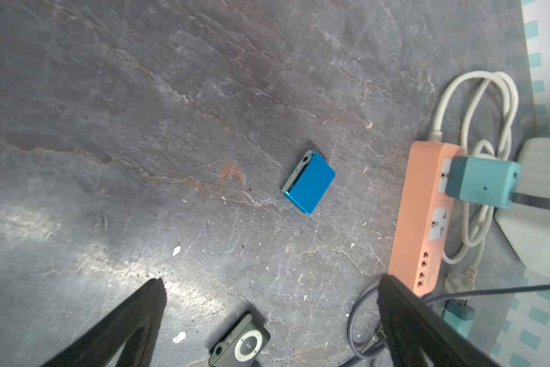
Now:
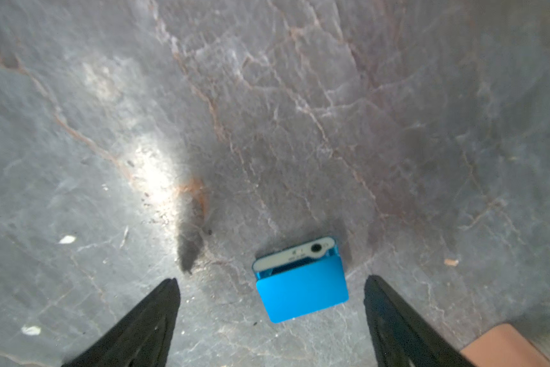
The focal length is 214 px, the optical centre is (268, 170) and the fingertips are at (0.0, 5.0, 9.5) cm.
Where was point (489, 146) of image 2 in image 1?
[346, 59]
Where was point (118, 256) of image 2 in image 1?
[209, 241]
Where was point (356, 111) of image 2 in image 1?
[282, 79]
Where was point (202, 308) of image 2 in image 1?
[269, 242]
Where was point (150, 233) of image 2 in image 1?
[220, 212]
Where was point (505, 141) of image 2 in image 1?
[350, 53]
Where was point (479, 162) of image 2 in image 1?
[347, 69]
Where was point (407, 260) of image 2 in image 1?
[349, 138]
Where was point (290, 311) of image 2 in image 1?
[313, 200]
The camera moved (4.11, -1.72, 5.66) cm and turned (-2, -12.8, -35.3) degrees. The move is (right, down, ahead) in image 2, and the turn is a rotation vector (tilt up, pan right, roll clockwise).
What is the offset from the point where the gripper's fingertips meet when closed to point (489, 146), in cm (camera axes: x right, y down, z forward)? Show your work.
Match in image 1: (346, 59)
Lens distortion: small, but non-square pixels can throw off triangulation
Estimated depth: about 9.2 cm
Right of the camera = (x - centre x) * depth / focal length = (489 - 268) * 9.2 / 214 = 9.5 cm
Down from the camera = (y - centre y) * depth / focal length = (146 - 170) * 9.2 / 214 = -1.0 cm
From the fingertips = (right, down, depth) - fingertips = (9.5, -1.0, 9.2) - (0.0, 5.0, 9.5) = (9.5, -6.0, -0.3) cm
Between the fingers? no
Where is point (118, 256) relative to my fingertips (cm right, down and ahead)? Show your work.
Match in image 1: (209, 241)
Lens distortion: small
With the camera's turn undone = (209, 241) rotated by (2, 12.8, 35.3) degrees = (230, 199)
Disparity in x = 230 - 118 = 112 px
Pixels from centre = 230 - 268 = -38 px
Depth = (focal length * move right - pixels from centre * move ahead) / disparity = (214 * 4.11 - (-38) * 5.66) / 112 = (879.54 - (-215.08)) / 112 = 1094.62 / 112 = 9.8 cm
Right of the camera: about -6.9 cm
Down from the camera: about 3.7 cm
From the fingertips = (right, down, depth) - fingertips = (-6.9, 3.7, 9.8) - (0.0, 5.0, 9.5) = (-6.9, -1.3, 0.3) cm
Between the fingers? no
